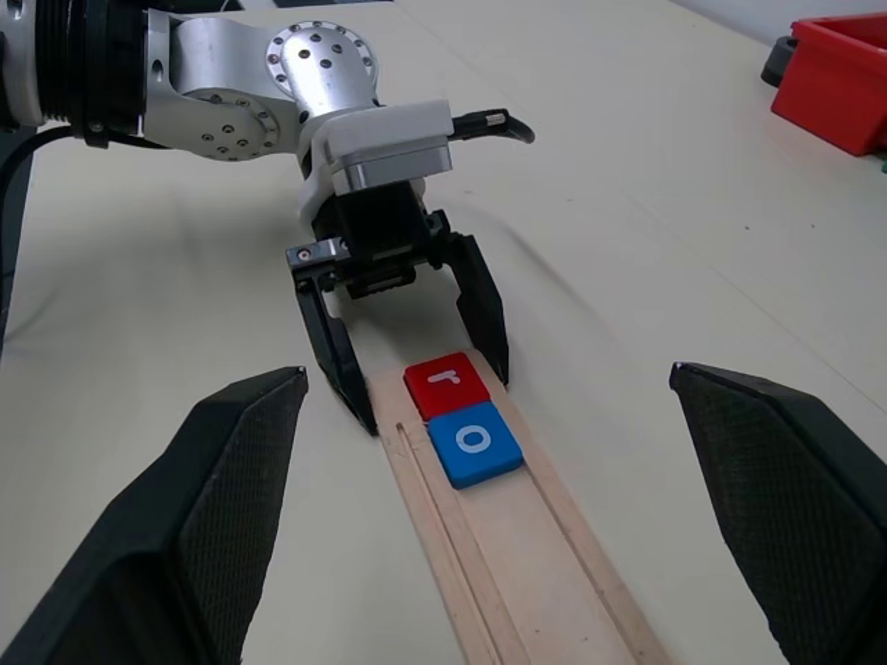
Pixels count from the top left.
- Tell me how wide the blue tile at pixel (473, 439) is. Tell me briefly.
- For the blue tile at pixel (473, 439), the width is 0.033 metres.
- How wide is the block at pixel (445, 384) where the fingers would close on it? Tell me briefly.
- The block at pixel (445, 384) is approximately 0.033 metres in width.
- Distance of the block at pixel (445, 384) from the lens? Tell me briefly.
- The camera is separated from the block at pixel (445, 384) by 0.253 metres.
